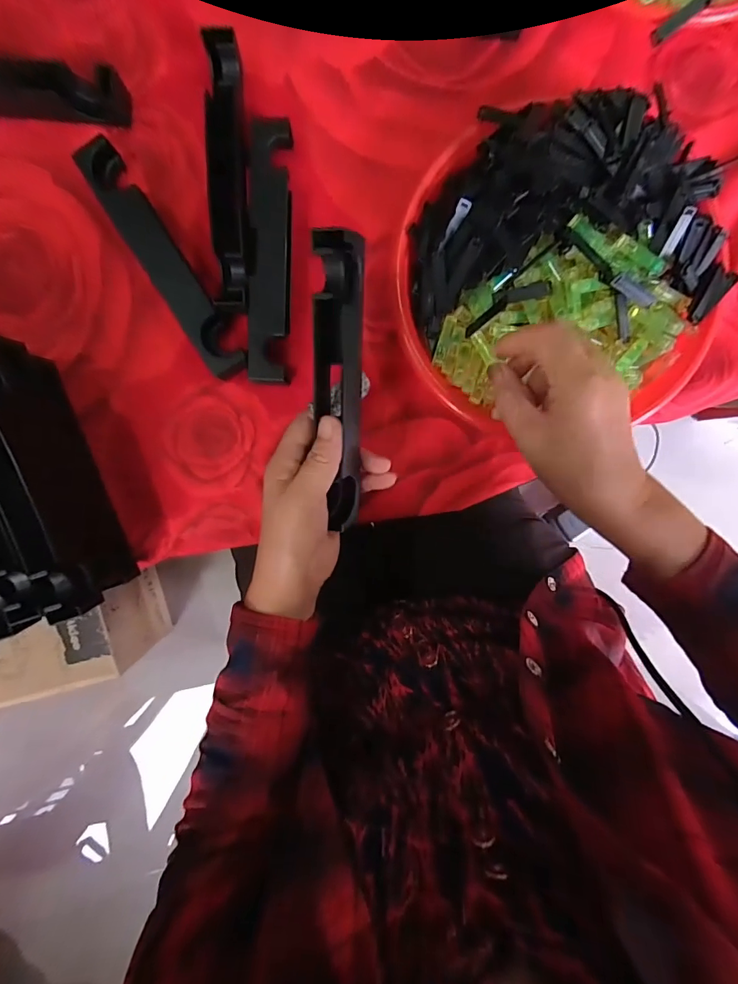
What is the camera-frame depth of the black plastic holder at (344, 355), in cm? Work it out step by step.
Opposite edges: (338, 228), (338, 533)
Physical size across the line of sight ≈ 20.9 cm
Size in the image = 533 - 228 = 305 px
Focal length ≈ 440 px
Distance = focal length * physical size / size in the image = 440 * 20.9 / 305 = 30.2 cm
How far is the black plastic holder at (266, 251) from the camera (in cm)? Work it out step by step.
Opposite edges: (270, 119), (270, 383)
Physical size across the line of sight ≈ 20.9 cm
Size in the image = 383 - 119 = 264 px
Distance = focal length * physical size / size in the image = 440 * 20.9 / 264 = 34.8 cm
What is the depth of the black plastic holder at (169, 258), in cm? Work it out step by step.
Opposite edges: (86, 143), (234, 374)
Physical size across the line of sight ≈ 22.2 cm
Size in the image = sqrt((234 - 86)^2 + (374 - 143)^2) = 274 px
Distance = focal length * physical size / size in the image = 440 * 22.2 / 274 = 35.6 cm
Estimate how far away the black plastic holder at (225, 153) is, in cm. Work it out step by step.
Opposite edges: (219, 28), (233, 311)
Physical size across the line of sight ≈ 22.1 cm
Size in the image = sqrt((233 - 219)^2 + (311 - 28)^2) = 283 px
Distance = focal length * physical size / size in the image = 440 * 22.1 / 283 = 34.4 cm
